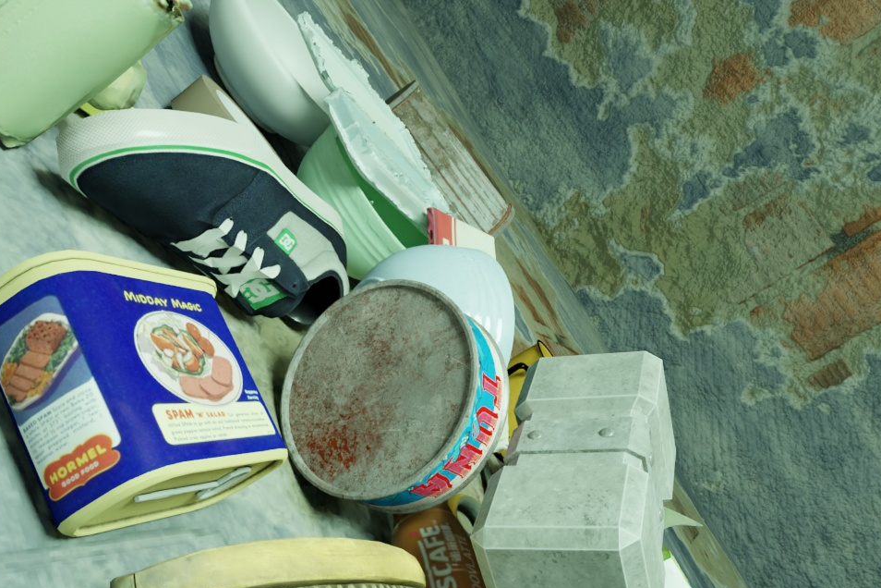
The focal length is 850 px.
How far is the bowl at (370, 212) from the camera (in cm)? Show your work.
Edges: (328, 127), (394, 253)
Physical size ≈ 12.4 cm
Size in pixels = √((394 - 328)² + (253 - 127)²) = 142 px
Distance from the camera = focal length × physical size / size in pixels = 850 × 12.4 / 142 = 74.2 cm
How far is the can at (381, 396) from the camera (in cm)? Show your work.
Edges: (397, 279), (397, 514)
Physical size ≈ 13.7 cm
Size in pixels = 514 - 279 = 235 px
Distance from the camera = focal length × physical size / size in pixels = 850 × 13.7 / 235 = 49.6 cm
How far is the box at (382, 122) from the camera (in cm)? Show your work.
Edges: (302, 12), (446, 211)
Physical size ≈ 22.0 cm
Size in pixels = √((446 - 302)² + (211 - 12)²) = 246 px
Distance from the camera = focal length × physical size / size in pixels = 850 × 22.0 / 246 = 76.0 cm
